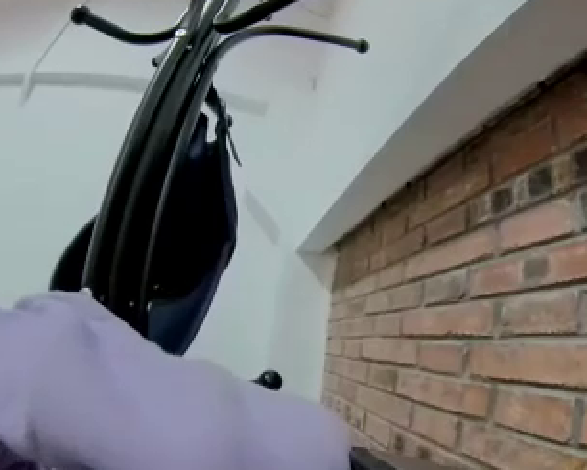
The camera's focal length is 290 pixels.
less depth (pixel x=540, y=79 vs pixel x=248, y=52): pixel x=540, y=79
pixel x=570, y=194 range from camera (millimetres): 252
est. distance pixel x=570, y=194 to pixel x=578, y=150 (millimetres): 57
